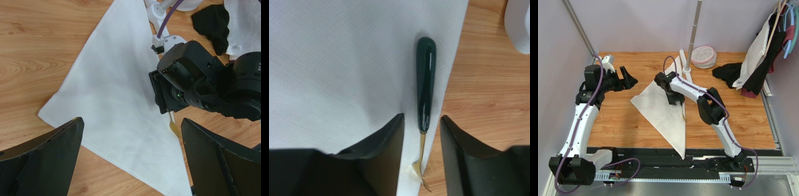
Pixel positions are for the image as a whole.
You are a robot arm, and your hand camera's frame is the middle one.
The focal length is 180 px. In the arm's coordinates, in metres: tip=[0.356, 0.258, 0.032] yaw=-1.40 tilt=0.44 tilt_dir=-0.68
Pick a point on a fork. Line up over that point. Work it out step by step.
Fork: pixel (425, 88)
Where the gripper would land: (420, 114)
Gap right in the image ≈ 0.004 m
Gap up in the image ≈ 0.028 m
Image right, in the arm's axes = (cos(yaw), sin(yaw)) = (cos(-1.40), sin(-1.40)) = (0.170, -0.985)
Image up, in the arm's axes = (-sin(yaw), cos(yaw)) = (0.985, 0.170)
Move = gap right · image right + gap up · image up = 0.004 · (0.170, -0.985) + 0.028 · (0.985, 0.170) = (0.028, 0.001) m
Target = tip + move = (0.356, 0.258) + (0.028, 0.001) = (0.384, 0.259) m
Distance to move = √(0.028² + 0.001²) = 0.028 m
Lined up before the move (within 0.02 m)? 0.028 ≥ 0.02, so no
